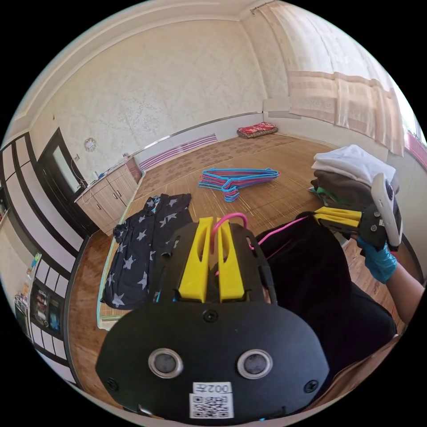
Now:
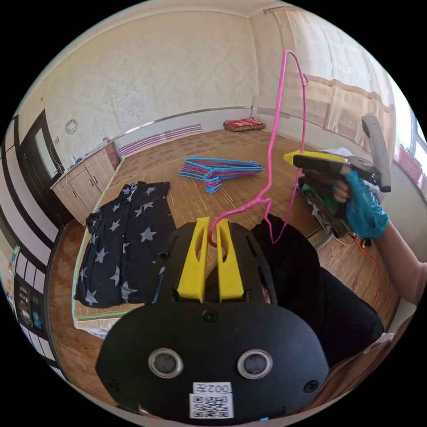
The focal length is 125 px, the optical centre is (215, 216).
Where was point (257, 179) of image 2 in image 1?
[273, 186]
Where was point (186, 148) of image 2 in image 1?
[204, 159]
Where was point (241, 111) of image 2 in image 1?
[253, 117]
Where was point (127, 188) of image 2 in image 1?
[151, 201]
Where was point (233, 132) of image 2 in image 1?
[247, 139]
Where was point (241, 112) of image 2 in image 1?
[253, 118]
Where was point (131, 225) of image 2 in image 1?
[157, 235]
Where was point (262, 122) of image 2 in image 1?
[274, 126]
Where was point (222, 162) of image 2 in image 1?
[238, 171]
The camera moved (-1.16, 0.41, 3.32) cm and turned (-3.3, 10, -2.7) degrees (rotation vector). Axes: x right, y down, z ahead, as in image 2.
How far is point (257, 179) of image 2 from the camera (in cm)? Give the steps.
Match in image 1: (273, 186)
Lens distortion: too large to triangulate
Depth ≈ 60.2 cm
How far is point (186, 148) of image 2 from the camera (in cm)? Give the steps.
Match in image 1: (204, 159)
Lens distortion: too large to triangulate
Depth ≈ 112.1 cm
